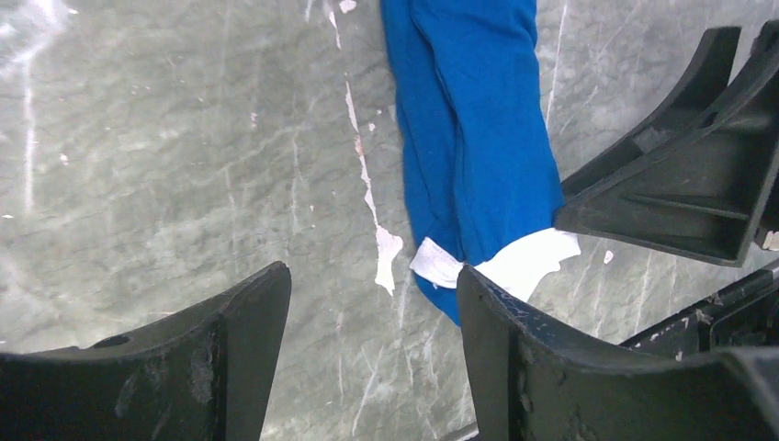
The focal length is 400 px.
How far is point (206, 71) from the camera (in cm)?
17.5
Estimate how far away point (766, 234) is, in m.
0.176
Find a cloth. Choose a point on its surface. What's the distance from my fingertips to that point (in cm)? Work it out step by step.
Where the fingertips would meet: at (372, 269), depth ≈ 14.9 cm
Cloth: at (479, 167), depth ≈ 19.1 cm
Forward = object depth - fingertip depth = 19.1 - 14.9 = 4.2 cm
Right of the fingertips ≈ 5.0 cm
Down from the fingertips ≈ -4.4 cm
Straight-line distance = √(forward² + right² + down²) = √(4.2² + 5.0² + (-4.4)²) = 7.9 cm
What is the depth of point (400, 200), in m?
0.219
